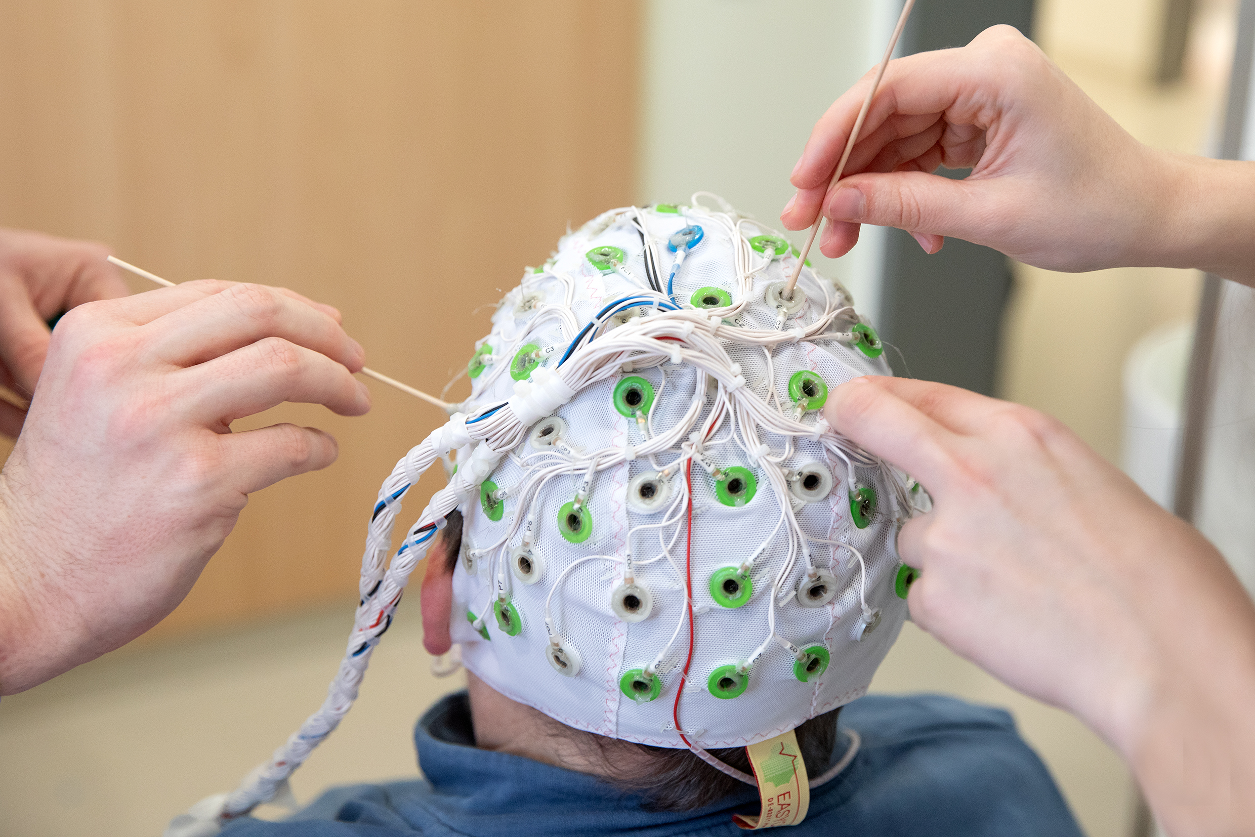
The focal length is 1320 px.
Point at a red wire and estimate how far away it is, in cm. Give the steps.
Position in the image: (689, 581)
Edges: (681, 739), (719, 411)
Span in the image = √((719 - 681)² + (739 - 411)²) = 330 px
True span ≈ 12.0 cm
Depth = focal length · true span / span in the image = 1320 · 12.0 / 330 = 48.0 cm
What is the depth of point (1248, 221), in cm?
55.2
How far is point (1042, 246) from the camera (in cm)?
53.3
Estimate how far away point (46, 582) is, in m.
0.49
